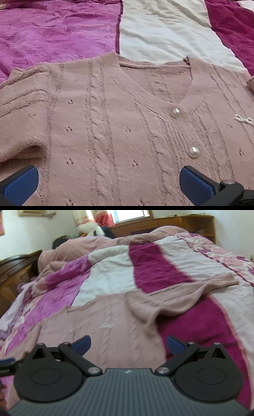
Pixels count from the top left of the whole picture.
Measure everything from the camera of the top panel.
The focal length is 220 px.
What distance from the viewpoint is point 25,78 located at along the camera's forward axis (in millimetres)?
290

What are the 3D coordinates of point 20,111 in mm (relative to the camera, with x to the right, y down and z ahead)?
(-126, 9, 243)

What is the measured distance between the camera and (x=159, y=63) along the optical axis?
1.387ft

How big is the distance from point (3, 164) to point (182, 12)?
0.630 meters

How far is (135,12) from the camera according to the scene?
0.638 meters

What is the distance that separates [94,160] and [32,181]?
118 mm

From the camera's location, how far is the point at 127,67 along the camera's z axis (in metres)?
0.398

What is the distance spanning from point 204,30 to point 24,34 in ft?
1.604

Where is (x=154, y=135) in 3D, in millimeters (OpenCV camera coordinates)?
(34, 40, 269)

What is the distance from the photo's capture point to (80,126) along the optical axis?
270mm

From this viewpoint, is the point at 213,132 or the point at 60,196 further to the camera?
the point at 213,132

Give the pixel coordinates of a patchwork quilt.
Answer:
(55, 30)

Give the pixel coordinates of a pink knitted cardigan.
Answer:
(123, 131)

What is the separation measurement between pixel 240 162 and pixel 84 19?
20.31 inches

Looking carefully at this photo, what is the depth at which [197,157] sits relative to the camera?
245 mm

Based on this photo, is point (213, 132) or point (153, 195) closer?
point (153, 195)

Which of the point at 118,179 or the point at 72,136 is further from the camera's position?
the point at 72,136

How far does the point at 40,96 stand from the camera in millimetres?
266

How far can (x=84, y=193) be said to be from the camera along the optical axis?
0.203 metres
